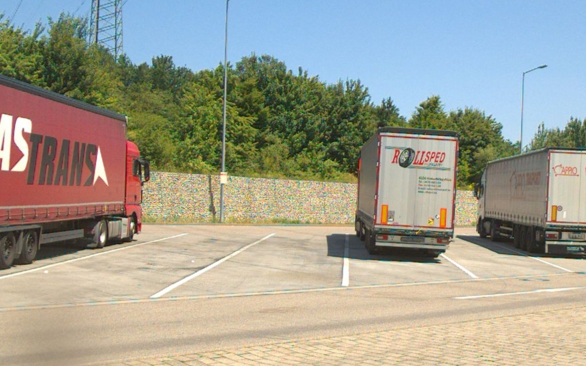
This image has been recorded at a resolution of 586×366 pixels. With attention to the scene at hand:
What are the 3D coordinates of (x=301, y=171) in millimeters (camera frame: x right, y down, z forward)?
(593, -716, 56458)

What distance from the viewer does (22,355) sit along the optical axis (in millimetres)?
8946

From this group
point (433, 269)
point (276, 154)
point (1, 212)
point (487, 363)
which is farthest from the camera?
point (276, 154)

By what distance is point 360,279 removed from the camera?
66.4ft

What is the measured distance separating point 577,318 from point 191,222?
1451 inches

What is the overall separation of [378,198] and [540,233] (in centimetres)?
929

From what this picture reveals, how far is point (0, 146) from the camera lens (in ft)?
61.2

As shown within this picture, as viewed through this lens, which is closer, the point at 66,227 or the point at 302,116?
the point at 66,227

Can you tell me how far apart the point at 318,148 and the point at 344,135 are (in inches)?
129

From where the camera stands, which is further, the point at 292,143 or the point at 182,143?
the point at 292,143

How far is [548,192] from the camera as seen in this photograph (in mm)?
31473

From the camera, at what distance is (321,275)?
20979mm

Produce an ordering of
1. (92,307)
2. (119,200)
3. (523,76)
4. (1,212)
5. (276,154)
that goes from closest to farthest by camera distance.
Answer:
(92,307) → (1,212) → (119,200) → (276,154) → (523,76)

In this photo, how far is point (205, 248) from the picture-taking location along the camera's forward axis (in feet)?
93.1

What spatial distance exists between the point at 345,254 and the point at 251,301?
13265mm

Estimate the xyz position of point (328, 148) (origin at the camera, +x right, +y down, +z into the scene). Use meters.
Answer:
(2.50, -2.27, 59.13)

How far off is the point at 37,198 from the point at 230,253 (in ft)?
24.5

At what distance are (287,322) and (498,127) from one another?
63.9 meters

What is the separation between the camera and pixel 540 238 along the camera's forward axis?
32.5 m

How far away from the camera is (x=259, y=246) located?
101 ft

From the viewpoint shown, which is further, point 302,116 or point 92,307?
point 302,116

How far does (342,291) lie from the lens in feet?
56.8

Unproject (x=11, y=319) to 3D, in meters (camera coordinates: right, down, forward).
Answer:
(-3.97, 1.84, 12.29)
